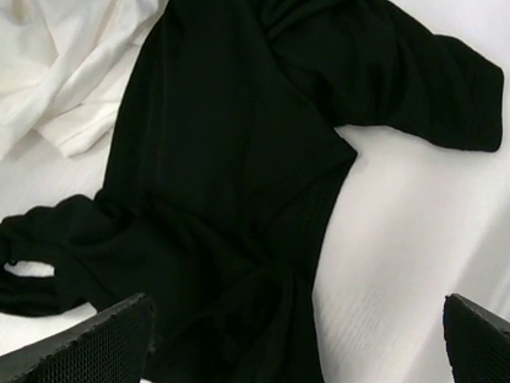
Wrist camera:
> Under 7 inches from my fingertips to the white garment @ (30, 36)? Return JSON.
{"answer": false}
